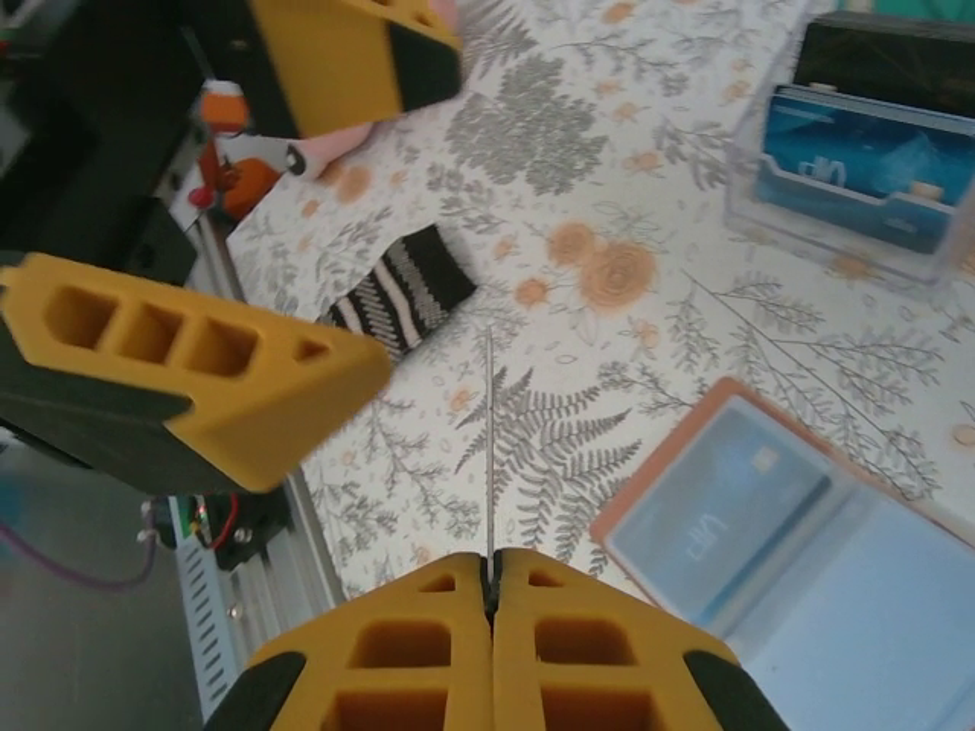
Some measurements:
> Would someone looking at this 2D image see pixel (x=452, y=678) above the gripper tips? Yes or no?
no
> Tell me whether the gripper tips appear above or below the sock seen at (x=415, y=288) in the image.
below
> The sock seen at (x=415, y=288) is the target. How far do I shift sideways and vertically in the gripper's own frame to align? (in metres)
0.052m left; 0.065m down
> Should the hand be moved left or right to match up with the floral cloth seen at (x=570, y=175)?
right
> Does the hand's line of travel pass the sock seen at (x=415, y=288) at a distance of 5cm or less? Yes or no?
no
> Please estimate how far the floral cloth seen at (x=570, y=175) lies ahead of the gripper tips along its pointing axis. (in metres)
0.343m
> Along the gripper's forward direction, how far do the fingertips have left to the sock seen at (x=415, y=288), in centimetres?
32.9cm
